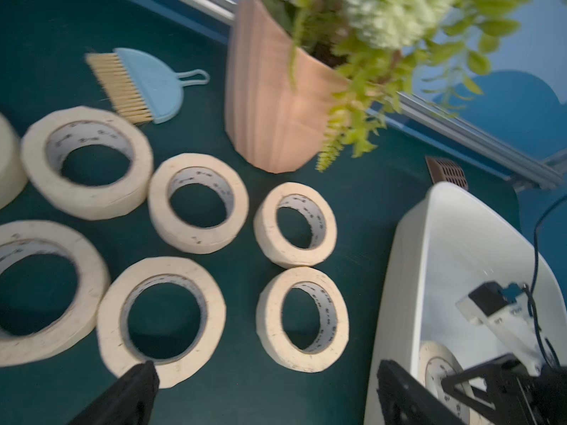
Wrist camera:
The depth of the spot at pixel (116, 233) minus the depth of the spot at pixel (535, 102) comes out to -28.3 cm.
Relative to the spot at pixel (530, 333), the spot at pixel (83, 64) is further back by 4.3 cm.
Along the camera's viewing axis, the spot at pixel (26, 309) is 20.1 cm out.
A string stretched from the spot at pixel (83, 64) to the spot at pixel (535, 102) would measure 82.5 cm.
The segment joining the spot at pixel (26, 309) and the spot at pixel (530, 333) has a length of 50.4 cm.
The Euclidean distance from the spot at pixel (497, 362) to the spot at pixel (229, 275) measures 31.4 cm.
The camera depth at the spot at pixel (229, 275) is 28.9 cm.
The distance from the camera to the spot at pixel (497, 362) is 27.1 cm.
